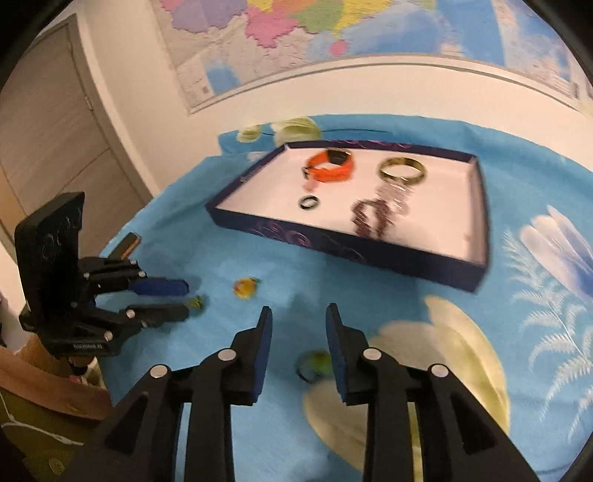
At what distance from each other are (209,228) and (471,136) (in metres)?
0.41

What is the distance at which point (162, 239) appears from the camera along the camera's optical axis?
0.31m

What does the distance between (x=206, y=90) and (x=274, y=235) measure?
53.7 centimetres

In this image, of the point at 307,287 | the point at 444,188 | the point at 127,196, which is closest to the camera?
the point at 307,287

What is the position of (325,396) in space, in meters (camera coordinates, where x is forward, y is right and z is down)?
(0.119, 0.017, 0.085)

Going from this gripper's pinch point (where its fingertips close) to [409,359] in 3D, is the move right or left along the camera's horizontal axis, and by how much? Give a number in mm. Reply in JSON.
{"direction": "right", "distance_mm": 68}

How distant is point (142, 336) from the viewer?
0.613 feet

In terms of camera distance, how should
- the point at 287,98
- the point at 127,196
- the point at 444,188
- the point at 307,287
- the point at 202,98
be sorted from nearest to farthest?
the point at 307,287, the point at 444,188, the point at 287,98, the point at 202,98, the point at 127,196

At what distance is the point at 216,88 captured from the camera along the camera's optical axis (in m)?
0.44

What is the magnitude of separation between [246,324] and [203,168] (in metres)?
0.44

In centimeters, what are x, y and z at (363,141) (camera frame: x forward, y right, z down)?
(28.0, 9.2, -16.1)

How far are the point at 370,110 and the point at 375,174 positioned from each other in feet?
0.55

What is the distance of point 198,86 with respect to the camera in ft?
1.50

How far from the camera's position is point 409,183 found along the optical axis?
0.23 metres

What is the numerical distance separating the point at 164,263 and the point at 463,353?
32.4 centimetres

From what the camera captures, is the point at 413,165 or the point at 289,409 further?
the point at 413,165

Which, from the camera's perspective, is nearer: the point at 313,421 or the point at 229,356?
the point at 229,356

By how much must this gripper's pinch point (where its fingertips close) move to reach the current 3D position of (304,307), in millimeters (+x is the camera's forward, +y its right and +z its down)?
(38, 4, 2)

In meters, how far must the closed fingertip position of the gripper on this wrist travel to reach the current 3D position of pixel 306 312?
0.04

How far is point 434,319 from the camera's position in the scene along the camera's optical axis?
0.423 ft

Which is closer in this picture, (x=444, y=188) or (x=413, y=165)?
(x=444, y=188)

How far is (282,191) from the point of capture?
0.958ft

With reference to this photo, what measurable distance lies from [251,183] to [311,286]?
0.20 meters

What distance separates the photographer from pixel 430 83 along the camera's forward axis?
0.23 meters

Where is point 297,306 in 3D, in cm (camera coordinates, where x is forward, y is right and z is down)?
(17.0, -0.1, 3.8)

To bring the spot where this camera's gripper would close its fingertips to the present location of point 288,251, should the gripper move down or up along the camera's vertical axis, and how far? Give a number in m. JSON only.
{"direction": "up", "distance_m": 0.041}

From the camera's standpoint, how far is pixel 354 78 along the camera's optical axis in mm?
290
